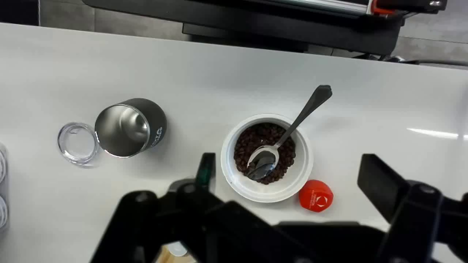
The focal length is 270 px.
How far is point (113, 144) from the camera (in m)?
0.412
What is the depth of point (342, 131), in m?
0.487
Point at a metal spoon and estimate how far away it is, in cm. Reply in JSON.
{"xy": [265, 155], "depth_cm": 47.4}
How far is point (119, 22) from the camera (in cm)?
135.6
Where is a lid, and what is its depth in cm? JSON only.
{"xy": [78, 145], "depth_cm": 51.0}
